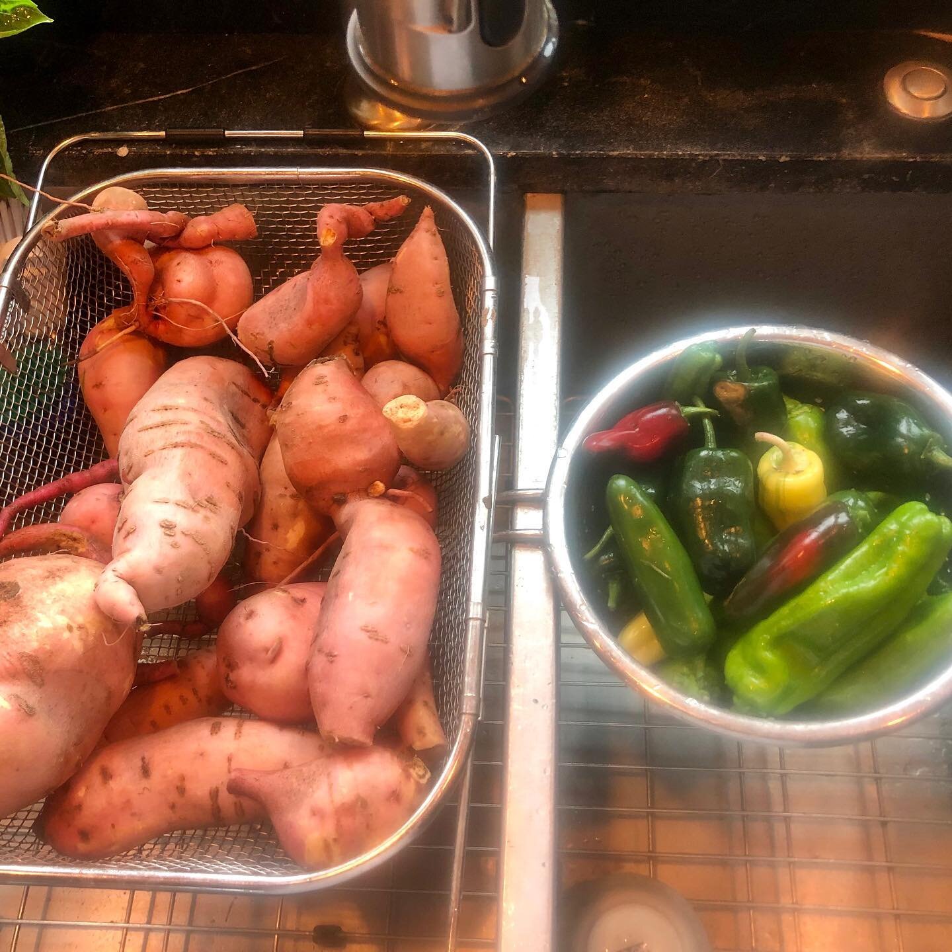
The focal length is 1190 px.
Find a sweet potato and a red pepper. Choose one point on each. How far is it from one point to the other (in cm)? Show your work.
Sweet potato: at (168, 783), depth ≈ 64.4 cm
Red pepper: at (646, 432), depth ≈ 69.8 cm
Difference across the image ≈ 32.9 cm
Depth difference = 69.8 - 64.4 = 5.4 cm
Distance = √(difference across the image² + depth difference²) = √(32.9² + 5.4²) = 33.3 cm
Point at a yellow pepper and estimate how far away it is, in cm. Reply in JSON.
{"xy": [789, 480], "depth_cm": 68.2}
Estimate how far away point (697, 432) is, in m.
0.72
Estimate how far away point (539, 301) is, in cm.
76.5
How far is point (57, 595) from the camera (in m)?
0.63
